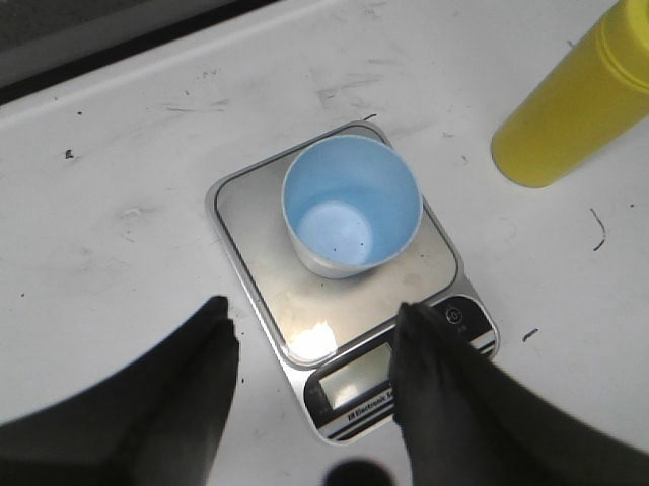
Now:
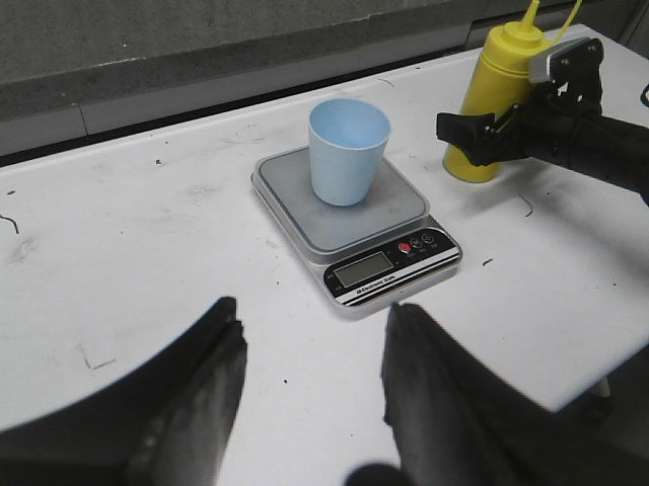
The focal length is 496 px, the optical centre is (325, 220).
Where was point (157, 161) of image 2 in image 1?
[67, 153]
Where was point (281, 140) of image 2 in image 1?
[254, 104]
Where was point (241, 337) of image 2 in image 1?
on the gripper
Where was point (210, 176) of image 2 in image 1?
[148, 181]
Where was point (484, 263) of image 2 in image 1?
[525, 337]
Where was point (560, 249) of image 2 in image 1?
[632, 309]
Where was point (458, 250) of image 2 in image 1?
[495, 335]
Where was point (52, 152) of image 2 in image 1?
out of view
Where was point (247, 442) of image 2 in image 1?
out of view
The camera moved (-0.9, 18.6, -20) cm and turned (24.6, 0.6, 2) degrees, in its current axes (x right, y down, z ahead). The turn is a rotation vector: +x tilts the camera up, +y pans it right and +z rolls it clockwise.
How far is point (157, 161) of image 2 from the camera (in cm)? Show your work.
Match in image 1: (67, 153)
Lens distortion: small
Without the rotation = (67, 153) rotated by (-24.6, -0.6, -2) degrees = (51, 381)
Parallax in y = 381 - 161 = 220 px
Pixels from centre = 381 - 220 = 161 px
Depth = (focal length * move down - pixels from centre * move ahead) / parallax = (496 * 18.6 - 161 * (-20)) / 220 = (9225.6 - (-3220)) / 220 = 12445.6 / 220 = 56.6 cm
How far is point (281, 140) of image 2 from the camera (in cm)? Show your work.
Match in image 1: (254, 104)
Lens distortion: small
Without the rotation = (254, 104) rotated by (-24.6, -0.6, -2) degrees = (249, 323)
Parallax in y = 323 - 140 = 183 px
Pixels from centre = 323 - 220 = 103 px
Depth = (focal length * move down - pixels from centre * move ahead) / parallax = (496 * 18.6 - 103 * (-20)) / 183 = (9225.6 - (-2060)) / 183 = 11285.6 / 183 = 61.7 cm
